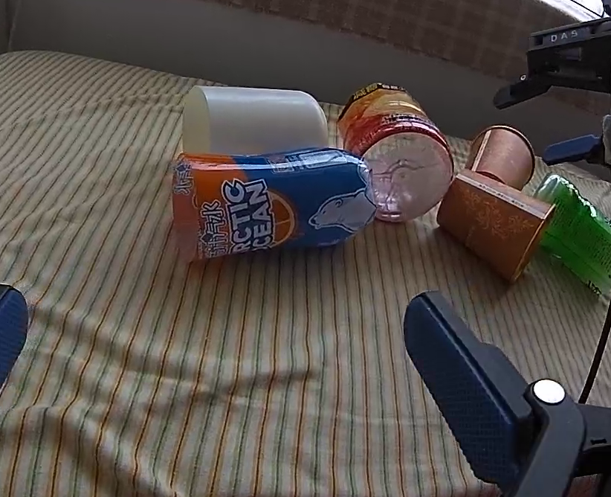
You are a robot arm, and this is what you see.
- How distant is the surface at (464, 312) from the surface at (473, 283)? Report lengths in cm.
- about 3.5 centimeters
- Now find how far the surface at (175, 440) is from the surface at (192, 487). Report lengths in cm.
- about 2.5 centimeters
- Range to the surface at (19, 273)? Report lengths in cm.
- about 22.4 centimeters
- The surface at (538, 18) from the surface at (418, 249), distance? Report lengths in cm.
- about 43.0 centimeters
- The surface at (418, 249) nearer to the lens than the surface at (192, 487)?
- no
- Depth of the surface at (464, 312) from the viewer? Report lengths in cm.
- about 31.3 centimeters
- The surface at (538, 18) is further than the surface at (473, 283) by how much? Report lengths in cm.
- about 18.6 centimeters
